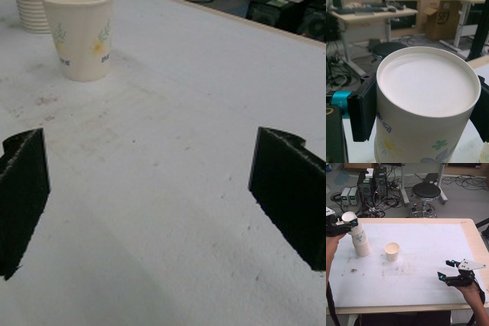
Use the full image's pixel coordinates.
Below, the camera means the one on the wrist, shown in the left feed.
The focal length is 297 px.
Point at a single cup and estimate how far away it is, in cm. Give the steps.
Position in the image: (82, 37)
Edges: (53, 40), (110, 40)
Size in pixels = 110 - 53 = 57 px
Actual size ≈ 5.7 cm
Depth = focal length × actual size / size in pixels = 297 × 5.7 / 57 = 29.7 cm
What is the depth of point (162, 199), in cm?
20.6
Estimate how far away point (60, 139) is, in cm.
25.1
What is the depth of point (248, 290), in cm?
16.1
